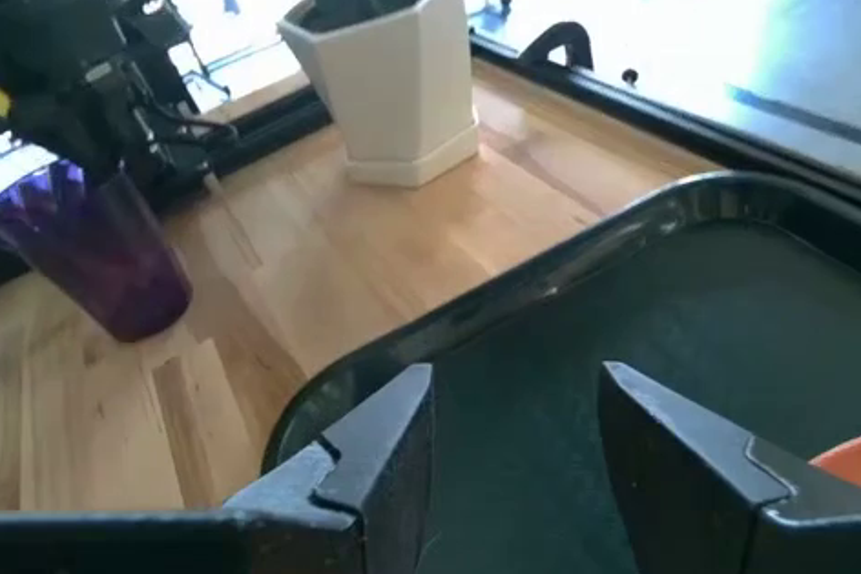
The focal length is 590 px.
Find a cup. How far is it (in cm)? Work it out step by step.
Position in the image: (81, 228)
Edges: (60, 289), (139, 196)
Apparent size = √((139 - 60)² + (289 - 196)²) = 122 px
True size ≈ 7.9 cm
Distance = focal length · true size / apparent size = 590 · 7.9 / 122 = 38.2 cm
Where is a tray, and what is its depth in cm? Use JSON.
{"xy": [810, 321], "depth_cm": 31.8}
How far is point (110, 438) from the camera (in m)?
0.367
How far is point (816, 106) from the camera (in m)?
2.011
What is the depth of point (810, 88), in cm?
208.6
